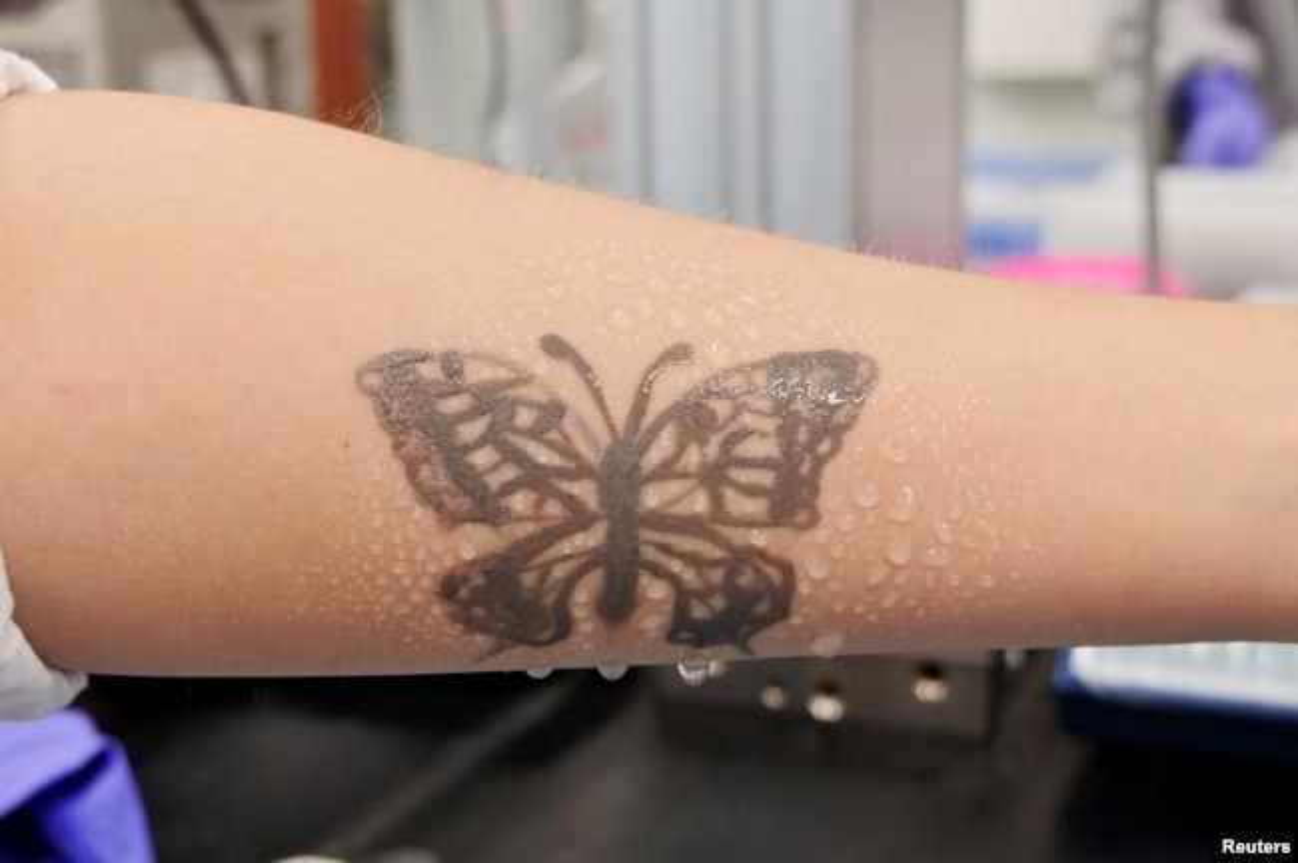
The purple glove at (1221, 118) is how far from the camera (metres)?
1.46
